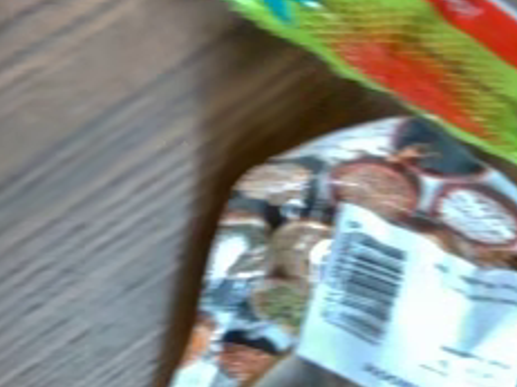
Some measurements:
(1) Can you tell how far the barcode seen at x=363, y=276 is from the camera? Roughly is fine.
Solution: Approximately 16 cm.
